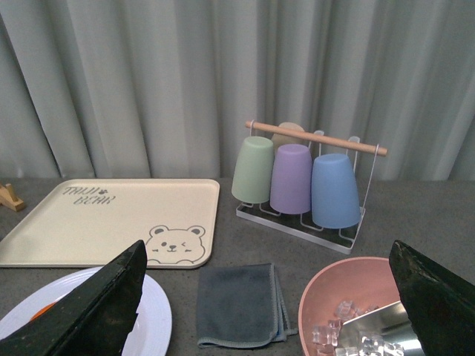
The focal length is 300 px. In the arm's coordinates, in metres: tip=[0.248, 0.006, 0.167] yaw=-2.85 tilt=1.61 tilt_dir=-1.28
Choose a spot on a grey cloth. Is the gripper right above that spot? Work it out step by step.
Grey cloth: at (241, 313)
Where the gripper would land: below the picture
Error right in the picture ≈ -0.011 m
Error up in the picture ≈ 0.196 m
Picture right, in the arm's axes = (cos(yaw), sin(yaw)) = (cos(-2.85), sin(-2.85)) = (-0.958, -0.287)
Picture up, in the arm's axes = (-sin(yaw), cos(yaw)) = (0.287, -0.958)
Move = error right × picture right + error up × picture up = -0.011 × (-0.958, -0.287) + 0.196 × (0.287, -0.958) = (0.067, -0.185) m
Target = tip + move = (0.248, 0.006) + (0.067, -0.185) = (0.315, -0.179) m
Length of the move = √(0.067² + (-0.185)²) = 0.197 m
Lined up (within 0.02 m)? 0.197 ≥ 0.02, so no
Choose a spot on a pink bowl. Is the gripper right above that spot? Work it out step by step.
Pink bowl: at (360, 279)
Where the gripper would land: below the picture
Error right in the picture ≈ 0.142 m
Error up in the picture ≈ 0.194 m
Picture right, in the arm's axes = (cos(yaw), sin(yaw)) = (cos(-2.85), sin(-2.85)) = (-0.958, -0.287)
Picture up, in the arm's axes = (-sin(yaw), cos(yaw)) = (0.287, -0.958)
Move = error right × picture right + error up × picture up = 0.142 × (-0.958, -0.287) + 0.194 × (0.287, -0.958) = (-0.080, -0.227) m
Target = tip + move = (0.248, 0.006) + (-0.080, -0.227) = (0.168, -0.221) m
Length of the move = √((-0.080)² + (-0.227)²) = 0.241 m
Lined up (within 0.02 m)? 0.241 ≥ 0.02, so no
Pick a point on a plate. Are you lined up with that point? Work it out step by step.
Plate: at (149, 337)
Where the gripper would land: below the picture
Error right in the picture ≈ -0.123 m
Error up in the picture ≈ 0.150 m
Picture right, in the arm's axes = (cos(yaw), sin(yaw)) = (cos(-2.85), sin(-2.85)) = (-0.958, -0.287)
Picture up, in the arm's axes = (-sin(yaw), cos(yaw)) = (0.287, -0.958)
Move = error right × picture right + error up × picture up = -0.123 × (-0.958, -0.287) + 0.150 × (0.287, -0.958) = (0.161, -0.108) m
Target = tip + move = (0.248, 0.006) + (0.161, -0.108) = (0.409, -0.102) m
Length of the move = √(0.161² + (-0.108)²) = 0.194 m
Lined up (within 0.02 m)? 0.194 ≥ 0.02, so no
